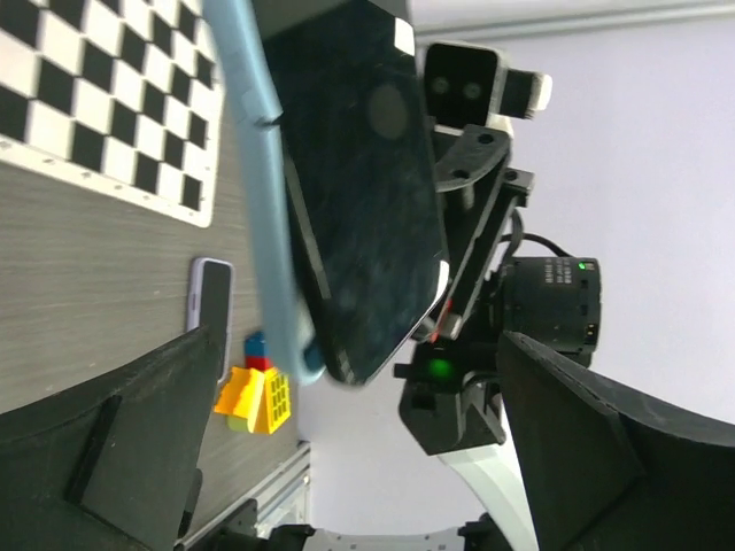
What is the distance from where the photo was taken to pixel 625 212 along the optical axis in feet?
2.525

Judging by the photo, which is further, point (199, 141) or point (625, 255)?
point (625, 255)

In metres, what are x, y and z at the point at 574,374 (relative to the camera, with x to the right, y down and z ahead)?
(0.043, 0.020, 0.102)

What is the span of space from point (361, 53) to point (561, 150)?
2.438ft

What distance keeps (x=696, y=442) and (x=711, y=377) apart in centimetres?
84.0

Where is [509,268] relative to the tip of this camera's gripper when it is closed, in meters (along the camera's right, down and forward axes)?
(0.086, -0.023, 0.138)

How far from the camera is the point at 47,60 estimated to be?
1.279 feet

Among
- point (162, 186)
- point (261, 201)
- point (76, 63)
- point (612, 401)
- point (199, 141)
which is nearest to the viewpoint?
point (612, 401)

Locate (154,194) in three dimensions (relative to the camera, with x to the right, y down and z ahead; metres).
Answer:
(-0.222, -0.084, 0.513)

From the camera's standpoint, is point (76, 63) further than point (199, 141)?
No

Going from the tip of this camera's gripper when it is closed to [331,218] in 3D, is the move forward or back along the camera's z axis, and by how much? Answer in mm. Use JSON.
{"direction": "back", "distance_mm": 18}

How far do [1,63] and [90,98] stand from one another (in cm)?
7.8

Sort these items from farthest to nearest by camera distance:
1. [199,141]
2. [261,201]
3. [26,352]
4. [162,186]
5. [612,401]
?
1. [199,141]
2. [162,186]
3. [26,352]
4. [261,201]
5. [612,401]

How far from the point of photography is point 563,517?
9.8cm

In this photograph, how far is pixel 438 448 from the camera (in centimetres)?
32.9

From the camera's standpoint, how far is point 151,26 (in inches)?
19.61

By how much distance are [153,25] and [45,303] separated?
0.986 ft

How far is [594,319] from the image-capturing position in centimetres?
26.8

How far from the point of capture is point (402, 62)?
0.493 ft

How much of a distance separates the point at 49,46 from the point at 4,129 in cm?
8.4

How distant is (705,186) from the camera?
2.429 feet

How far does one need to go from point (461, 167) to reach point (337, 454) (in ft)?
2.611

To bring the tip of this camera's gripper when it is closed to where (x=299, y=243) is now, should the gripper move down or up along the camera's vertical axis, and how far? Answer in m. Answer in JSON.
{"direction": "up", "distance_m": 0.027}

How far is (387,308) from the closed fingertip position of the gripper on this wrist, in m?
0.015

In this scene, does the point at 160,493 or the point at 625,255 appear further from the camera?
the point at 625,255

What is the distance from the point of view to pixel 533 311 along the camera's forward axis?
0.273 m

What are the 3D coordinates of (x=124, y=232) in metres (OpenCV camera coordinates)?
(-0.235, -0.042, 0.477)
